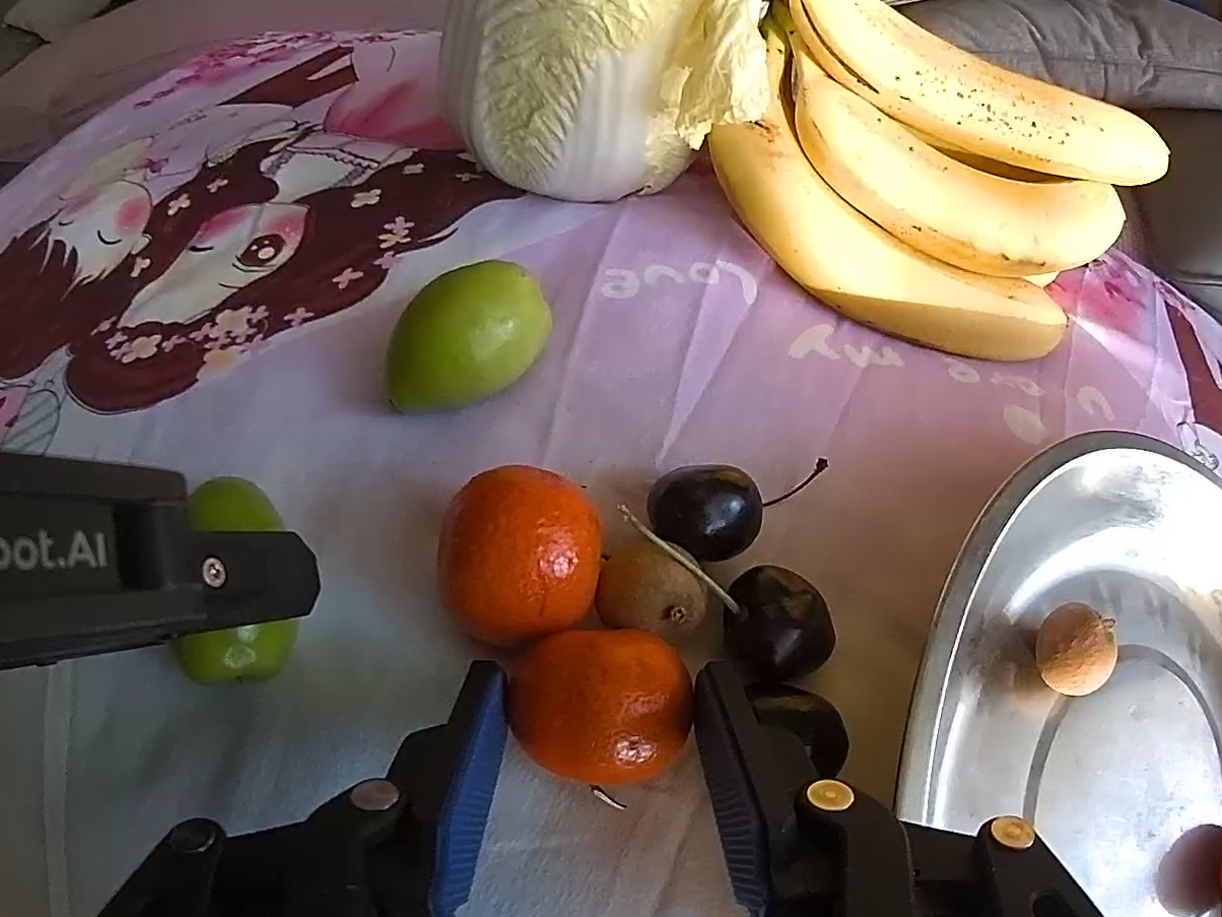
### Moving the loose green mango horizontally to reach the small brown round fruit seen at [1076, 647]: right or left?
Right.

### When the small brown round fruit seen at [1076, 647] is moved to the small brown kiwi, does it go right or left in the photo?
Left.

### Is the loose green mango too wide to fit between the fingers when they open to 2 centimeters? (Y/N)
Y.

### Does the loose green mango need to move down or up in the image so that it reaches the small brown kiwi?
Down.

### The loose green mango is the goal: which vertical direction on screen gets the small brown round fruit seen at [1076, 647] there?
Up.

